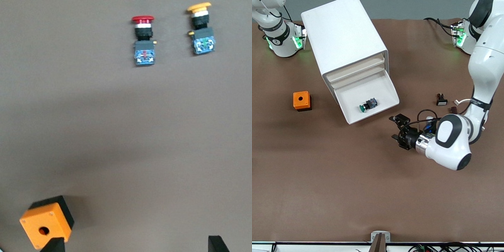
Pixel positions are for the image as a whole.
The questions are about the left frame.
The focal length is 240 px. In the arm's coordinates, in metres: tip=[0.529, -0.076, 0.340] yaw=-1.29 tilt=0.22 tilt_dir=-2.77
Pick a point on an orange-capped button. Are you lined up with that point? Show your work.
Orange-capped button: pixel (201, 28)
Spot straight below the gripper: (141, 126)
Gap right in the picture ≈ 0.106 m
Gap up in the picture ≈ 0.174 m
Picture right, in the arm's axes = (cos(yaw), sin(yaw)) = (cos(-1.29), sin(-1.29)) = (0.277, -0.961)
Picture up, in the arm's axes = (-sin(yaw), cos(yaw)) = (0.961, 0.277)
Move = gap right · picture right + gap up · picture up = 0.106 · (0.277, -0.961) + 0.174 · (0.961, 0.277) = (0.197, -0.054) m
New position = tip + move = (0.529, -0.076) + (0.197, -0.054) = (0.726, -0.130) m
Distance to move = √(0.197² + (-0.054)²) = 0.204 m
Lined up (within 0.02 m)? 0.204 ≥ 0.02, so no
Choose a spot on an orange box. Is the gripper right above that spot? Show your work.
Orange box: pixel (46, 219)
Spot straight below the gripper: (141, 126)
Gap right in the picture ≈ -0.191 m
Gap up in the picture ≈ -0.170 m
Picture right, in the arm's axes = (cos(yaw), sin(yaw)) = (cos(-1.29), sin(-1.29)) = (0.277, -0.961)
Picture up, in the arm's axes = (-sin(yaw), cos(yaw)) = (0.961, 0.277)
Move = gap right · picture right + gap up · picture up = -0.191 · (0.277, -0.961) + (-0.170) · (0.961, 0.277) = (-0.216, 0.136) m
New position = tip + move = (0.529, -0.076) + (-0.216, 0.136) = (0.313, 0.060) m
Distance to move = √((-0.216)² + 0.136²) = 0.255 m
Lined up (within 0.02 m)? 0.255 ≥ 0.02, so no
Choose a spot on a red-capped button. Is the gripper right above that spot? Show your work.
Red-capped button: pixel (143, 41)
Spot straight below the gripper: (141, 126)
Gap right in the picture ≈ 0.008 m
Gap up in the picture ≈ 0.154 m
Picture right, in the arm's axes = (cos(yaw), sin(yaw)) = (cos(-1.29), sin(-1.29)) = (0.277, -0.961)
Picture up, in the arm's axes = (-sin(yaw), cos(yaw)) = (0.961, 0.277)
Move = gap right · picture right + gap up · picture up = 0.008 · (0.277, -0.961) + 0.154 · (0.961, 0.277) = (0.150, 0.035) m
New position = tip + move = (0.529, -0.076) + (0.150, 0.035) = (0.679, -0.041) m
Distance to move = √(0.150² + 0.035²) = 0.154 m
Lined up (within 0.02 m)? 0.154 ≥ 0.02, so no
